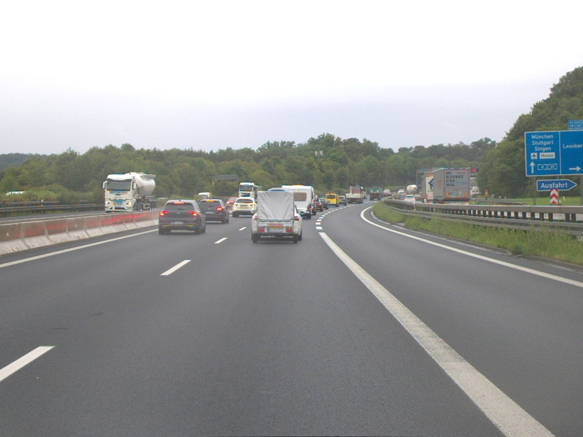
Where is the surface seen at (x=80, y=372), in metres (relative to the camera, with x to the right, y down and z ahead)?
(-1.85, 1.34, 10.98)

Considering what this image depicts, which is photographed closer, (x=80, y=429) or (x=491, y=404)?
(x=80, y=429)

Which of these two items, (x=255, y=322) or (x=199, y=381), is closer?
(x=199, y=381)

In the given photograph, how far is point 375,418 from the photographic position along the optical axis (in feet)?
28.6

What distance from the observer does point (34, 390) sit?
996 cm

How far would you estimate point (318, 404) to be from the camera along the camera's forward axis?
9315 millimetres

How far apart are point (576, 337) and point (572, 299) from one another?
5.19 meters

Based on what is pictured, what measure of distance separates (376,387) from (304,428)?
71.7 inches

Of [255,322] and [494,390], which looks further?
[255,322]

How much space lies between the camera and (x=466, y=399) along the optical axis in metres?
9.52

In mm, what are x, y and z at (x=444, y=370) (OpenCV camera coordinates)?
(1369, 1351, 11166)

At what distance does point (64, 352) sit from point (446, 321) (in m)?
5.13

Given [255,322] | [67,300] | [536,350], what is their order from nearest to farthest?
[536,350] → [255,322] → [67,300]

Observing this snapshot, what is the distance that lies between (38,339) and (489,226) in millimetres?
33337

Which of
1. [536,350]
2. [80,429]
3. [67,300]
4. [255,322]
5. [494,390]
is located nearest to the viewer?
[80,429]

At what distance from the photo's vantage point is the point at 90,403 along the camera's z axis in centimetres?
939

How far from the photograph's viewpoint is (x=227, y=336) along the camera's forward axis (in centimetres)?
1389

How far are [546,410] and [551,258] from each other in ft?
74.4

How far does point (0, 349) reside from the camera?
41.4 feet

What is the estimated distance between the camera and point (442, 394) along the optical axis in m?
9.76

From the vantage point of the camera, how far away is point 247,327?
49.3 ft

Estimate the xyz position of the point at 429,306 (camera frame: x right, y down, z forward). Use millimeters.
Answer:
(1966, 1240, 17734)

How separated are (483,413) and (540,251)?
25.1 metres
